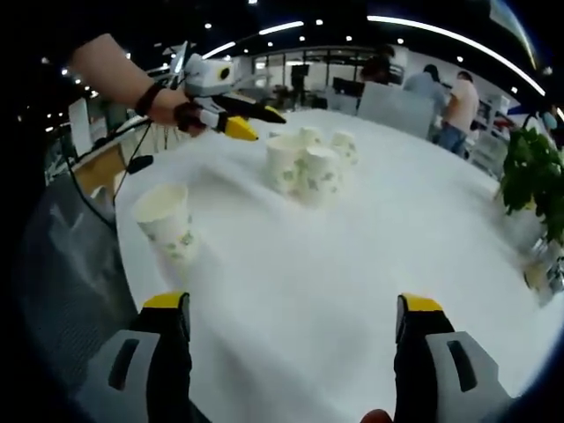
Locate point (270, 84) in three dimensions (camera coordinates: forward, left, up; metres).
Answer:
(4.534, 0.604, 3.847)

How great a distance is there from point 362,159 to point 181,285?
481 mm

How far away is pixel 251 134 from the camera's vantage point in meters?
0.235

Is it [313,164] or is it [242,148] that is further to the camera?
[242,148]

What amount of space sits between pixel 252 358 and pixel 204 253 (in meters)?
0.141

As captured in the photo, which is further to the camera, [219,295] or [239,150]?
[239,150]

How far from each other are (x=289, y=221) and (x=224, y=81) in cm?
26.8

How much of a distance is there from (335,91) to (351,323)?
4865mm

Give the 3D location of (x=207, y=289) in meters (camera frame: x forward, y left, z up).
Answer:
(0.178, 0.091, -0.082)

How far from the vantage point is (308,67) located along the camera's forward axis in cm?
359.7

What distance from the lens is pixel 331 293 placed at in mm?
181

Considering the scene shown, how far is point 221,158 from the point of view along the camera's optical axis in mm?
445

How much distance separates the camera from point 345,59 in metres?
3.636

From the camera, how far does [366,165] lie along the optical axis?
1.403ft

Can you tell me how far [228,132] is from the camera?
23.7cm

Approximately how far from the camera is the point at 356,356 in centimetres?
12.6

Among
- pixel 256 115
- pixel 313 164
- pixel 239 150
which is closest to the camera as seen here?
pixel 313 164

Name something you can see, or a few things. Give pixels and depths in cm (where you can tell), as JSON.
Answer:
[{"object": "lone cup", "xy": [166, 222], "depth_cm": 15.2}, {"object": "chair", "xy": [62, 264]}]
